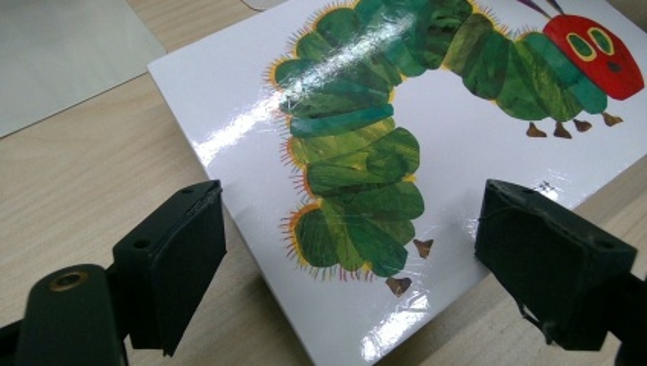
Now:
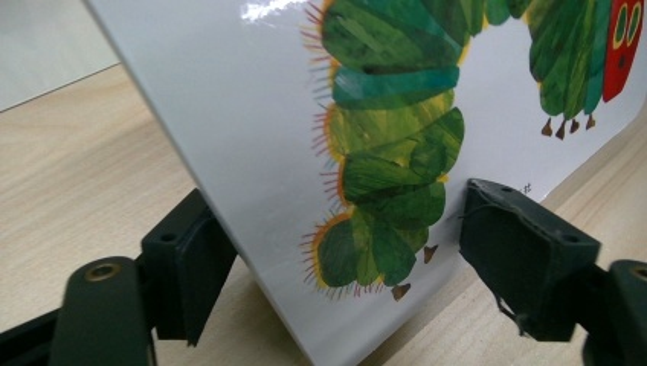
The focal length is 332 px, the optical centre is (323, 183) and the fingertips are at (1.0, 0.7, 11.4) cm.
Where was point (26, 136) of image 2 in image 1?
[50, 150]
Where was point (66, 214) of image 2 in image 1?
[84, 229]
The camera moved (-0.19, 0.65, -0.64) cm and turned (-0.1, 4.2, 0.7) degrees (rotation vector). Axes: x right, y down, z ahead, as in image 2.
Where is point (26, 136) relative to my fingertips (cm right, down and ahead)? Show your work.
Same point in image 1: (50, 150)
Lens distortion: small
With the camera's turn undone = (50, 150) rotated by (0.1, -4.2, -0.7) degrees = (6, 151)
Disparity in x = 6 - 26 = -20 px
Pixels from centre = 6 - 323 = -317 px
Depth = (focal length · move right - pixels from centre · move ahead) / disparity = (332 · (-0.19) - (-317) · (-0.64)) / (-20) = (-63.08 - 202.88) / (-20) = -265.96 / (-20) = 13.3 cm
Right of the camera = (x - centre x) · depth / focal length = (26 - 323) · 13.3 / 332 = -11.9 cm
Down from the camera = (y - centre y) · depth / focal length = (136 - 183) · 13.3 / 332 = -1.9 cm
From the fingertips = (right, down, depth) - fingertips = (-11.9, -1.9, 13.3) - (1.0, 0.7, 11.4) = (-12.9, -2.6, 1.9) cm
Between the fingers? no
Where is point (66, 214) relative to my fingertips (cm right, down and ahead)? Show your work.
Same point in image 1: (84, 229)
Lens distortion: small
With the camera's turn undone = (84, 229) rotated by (0.1, -4.2, -0.7) degrees = (46, 234)
Disparity in x = 46 - 66 = -20 px
Pixels from centre = 46 - 323 = -277 px
Depth = (focal length · move right - pixels from centre · move ahead) / disparity = (332 · (-0.19) - (-277) · (-0.64)) / (-20) = (-63.08 - 177.28) / (-20) = -240.36 / (-20) = 12.0 cm
Right of the camera = (x - centre x) · depth / focal length = (66 - 323) · 12.0 / 332 = -9.3 cm
Down from the camera = (y - centre y) · depth / focal length = (214 - 183) · 12.0 / 332 = 1.1 cm
From the fingertips = (right, down, depth) - fingertips = (-9.3, 1.1, 12.0) - (1.0, 0.7, 11.4) = (-10.3, 0.4, 0.6) cm
Between the fingers? no
